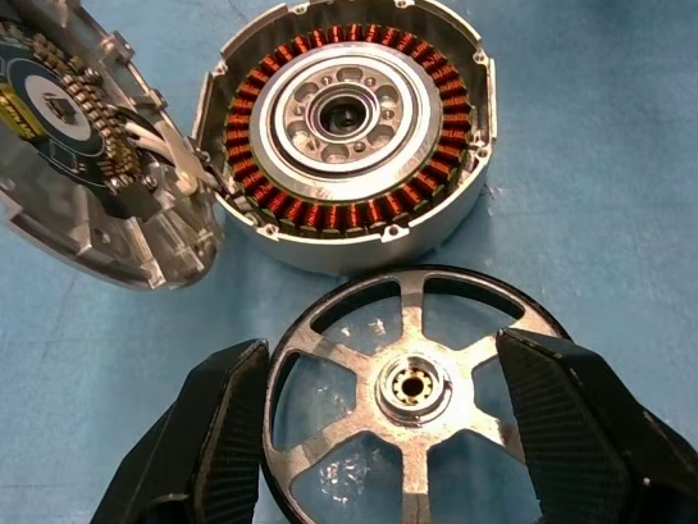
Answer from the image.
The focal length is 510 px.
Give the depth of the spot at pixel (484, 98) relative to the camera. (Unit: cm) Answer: 14.7 centimeters.
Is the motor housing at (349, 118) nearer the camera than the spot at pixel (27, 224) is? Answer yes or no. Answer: No.
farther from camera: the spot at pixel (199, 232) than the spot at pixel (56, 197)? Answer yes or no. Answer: Yes.
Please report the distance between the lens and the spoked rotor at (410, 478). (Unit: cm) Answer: 11.8 centimeters.
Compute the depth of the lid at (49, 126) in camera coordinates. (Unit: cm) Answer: 10.4 centimeters.
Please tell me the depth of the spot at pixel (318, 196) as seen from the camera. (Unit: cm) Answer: 14.6 centimeters.
